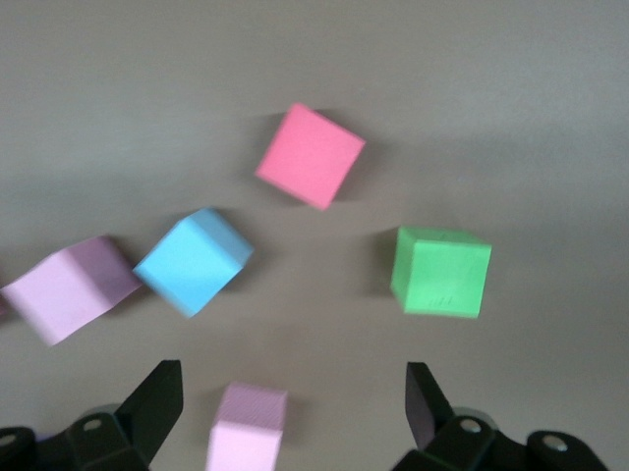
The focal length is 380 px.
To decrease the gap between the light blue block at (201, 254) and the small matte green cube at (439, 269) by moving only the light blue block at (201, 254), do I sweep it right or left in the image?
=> right
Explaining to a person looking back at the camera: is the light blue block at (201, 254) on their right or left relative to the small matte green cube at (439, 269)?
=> right
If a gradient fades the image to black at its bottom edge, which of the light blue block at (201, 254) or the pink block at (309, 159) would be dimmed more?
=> the light blue block
